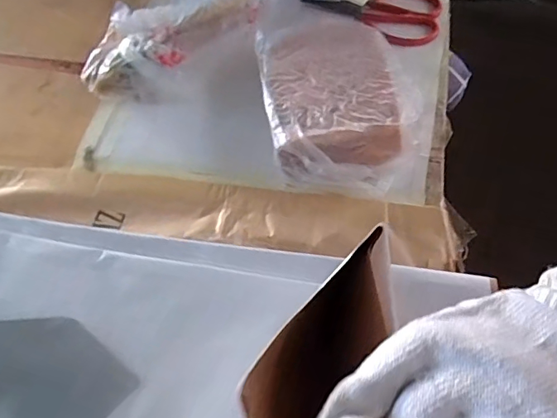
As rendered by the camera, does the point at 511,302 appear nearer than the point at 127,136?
Yes

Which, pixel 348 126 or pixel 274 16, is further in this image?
pixel 274 16

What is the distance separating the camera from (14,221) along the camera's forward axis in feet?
1.346

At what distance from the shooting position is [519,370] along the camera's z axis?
0.606 ft

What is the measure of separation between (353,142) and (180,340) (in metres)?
0.208

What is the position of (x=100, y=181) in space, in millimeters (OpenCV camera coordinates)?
(-163, -26, 484)

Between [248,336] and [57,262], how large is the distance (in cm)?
15.4

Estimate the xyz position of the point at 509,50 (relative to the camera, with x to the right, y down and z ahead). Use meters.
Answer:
(0.757, -0.522, 1.501)

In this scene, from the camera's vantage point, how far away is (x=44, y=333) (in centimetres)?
35.8

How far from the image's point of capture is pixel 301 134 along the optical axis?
417mm

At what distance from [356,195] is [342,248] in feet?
0.187

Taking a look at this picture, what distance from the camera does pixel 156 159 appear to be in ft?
1.609

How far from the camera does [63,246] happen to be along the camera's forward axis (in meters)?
0.398

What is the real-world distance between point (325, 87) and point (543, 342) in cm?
30.7

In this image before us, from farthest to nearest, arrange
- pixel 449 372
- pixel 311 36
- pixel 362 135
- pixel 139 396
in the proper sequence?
pixel 311 36, pixel 362 135, pixel 139 396, pixel 449 372

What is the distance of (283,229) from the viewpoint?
16.99 inches

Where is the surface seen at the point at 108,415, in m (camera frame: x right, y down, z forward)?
(-0.107, 0.132, 0.337)

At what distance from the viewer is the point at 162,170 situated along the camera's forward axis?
1.590 ft

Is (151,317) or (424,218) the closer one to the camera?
(151,317)

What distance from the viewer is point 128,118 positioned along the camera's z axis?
0.520 metres

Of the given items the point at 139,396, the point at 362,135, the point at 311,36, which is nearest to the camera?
the point at 139,396

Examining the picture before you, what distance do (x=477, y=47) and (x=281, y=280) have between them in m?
1.445

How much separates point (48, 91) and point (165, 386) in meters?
0.358
